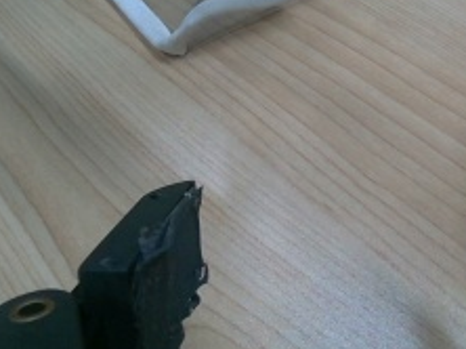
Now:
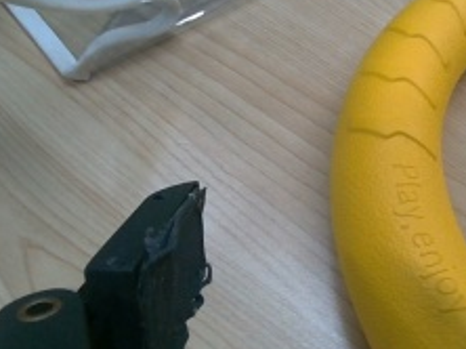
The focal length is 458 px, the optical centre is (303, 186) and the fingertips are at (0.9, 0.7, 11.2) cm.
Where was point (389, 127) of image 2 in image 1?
out of view
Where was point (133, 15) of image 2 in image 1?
out of view
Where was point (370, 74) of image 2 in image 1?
out of view
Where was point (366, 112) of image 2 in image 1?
out of view
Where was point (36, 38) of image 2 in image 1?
[119, 3]
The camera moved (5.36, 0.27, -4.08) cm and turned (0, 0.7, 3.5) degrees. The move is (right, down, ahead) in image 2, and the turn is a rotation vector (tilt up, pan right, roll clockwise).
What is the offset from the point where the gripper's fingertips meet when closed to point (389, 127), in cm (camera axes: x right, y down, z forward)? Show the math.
Same point in image 1: out of view, so can't triangulate
Depth ≈ 15.3 cm
Right of the camera = (x - centre x) · depth / focal length = (389 - 303) · 15.3 / 458 = 2.9 cm
Down from the camera = (y - centre y) · depth / focal length = (127 - 186) · 15.3 / 458 = -2.0 cm
Offset = (right, down, depth) - fingertips = (2.9, -2.0, 15.3) - (0.9, 0.7, 11.2) = (2.0, -2.7, 4.1) cm
Would closing now pinch that exact spot? no
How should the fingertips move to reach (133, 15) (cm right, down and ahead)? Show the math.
Same point in image 1: out of view, so can't triangulate
Depth ≈ 23.7 cm
Right of the camera = (x - centre x) · depth / focal length = (133 - 303) · 23.7 / 458 = -8.8 cm
Down from the camera = (y - centre y) · depth / focal length = (15 - 186) · 23.7 / 458 = -8.8 cm
Offset = (right, down, depth) - fingertips = (-8.8, -8.8, 23.7) - (0.9, 0.7, 11.2) = (-9.7, -9.5, 12.5) cm
Would closing now pinch that exact spot? no
